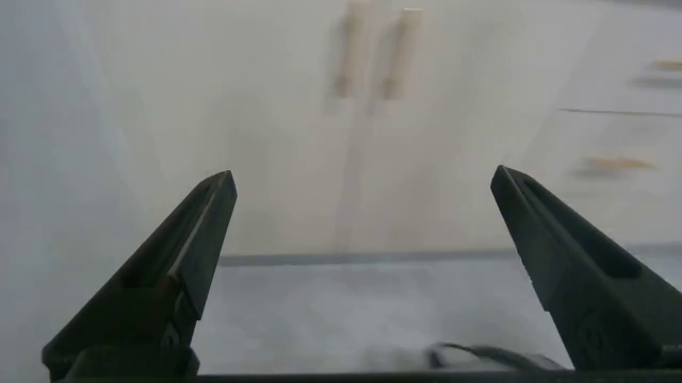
Query: how about the pale cabinet doors located at x=266, y=106, is it farther than 20 cm from the camera
Return a boolean.
Result: True
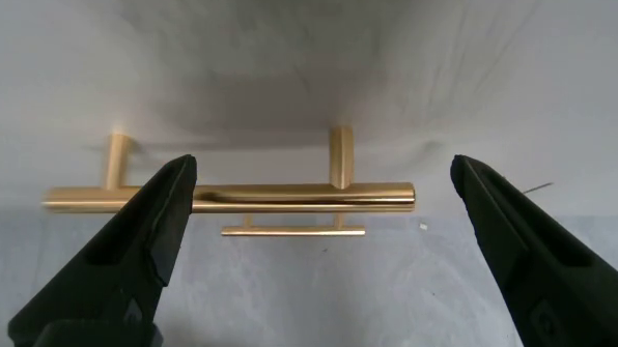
Query: how about the point at x=593, y=227, is it farther than 21 cm from the camera
Return a boolean.
Result: True
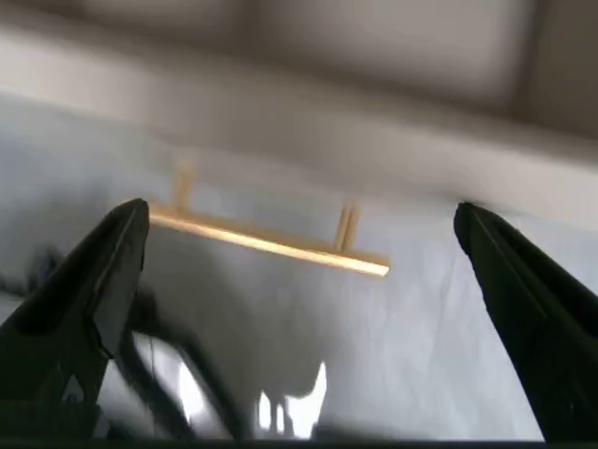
Query: how about the point at x=42, y=245, is it farther than 10 cm from the camera
Return a boolean.
Result: True
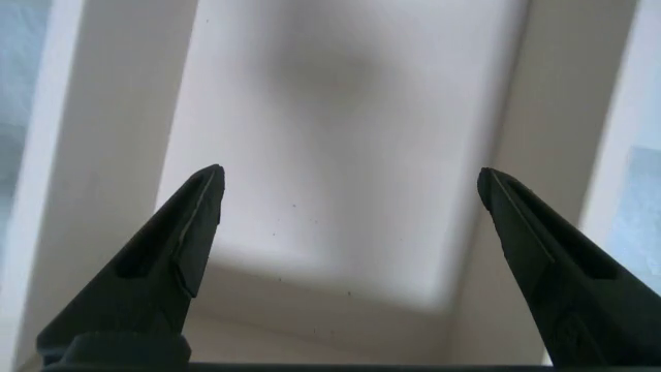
Query: how about the drawer floor located at x=342, y=154, is it farther than 20 cm from the camera
Return a boolean.
Result: True
